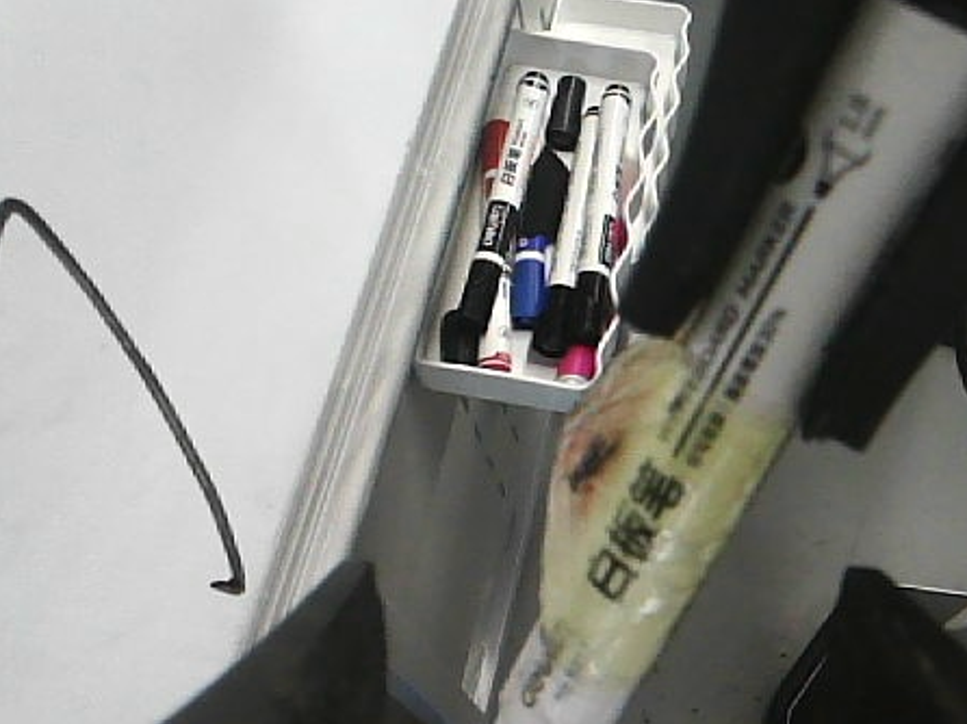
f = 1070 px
To drag the marker at (671, 445) toward the centre of the photo, which way should it be pulled, right or left? Return JSON.
Answer:
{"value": "left"}
After mirroring the image left-to-right, is the marker at (671, 445) on the right or left side? Return JSON.
Answer:
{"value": "left"}
